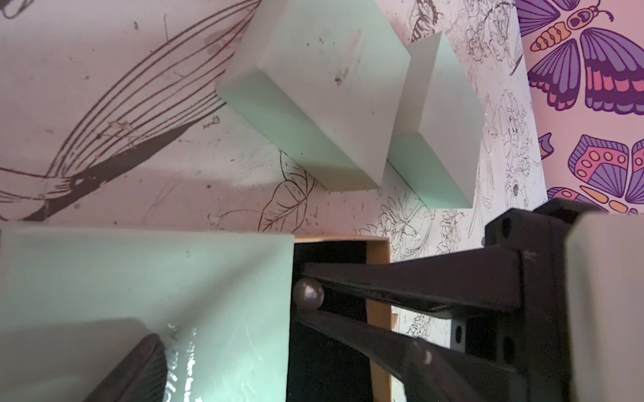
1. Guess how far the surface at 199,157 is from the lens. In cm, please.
14.2 cm
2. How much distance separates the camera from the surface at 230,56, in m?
0.153 m
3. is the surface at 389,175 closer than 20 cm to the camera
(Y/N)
N
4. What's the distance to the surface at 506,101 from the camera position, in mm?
474 mm
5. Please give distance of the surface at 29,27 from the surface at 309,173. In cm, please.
13.6 cm
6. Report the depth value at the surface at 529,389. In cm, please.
11.8 cm
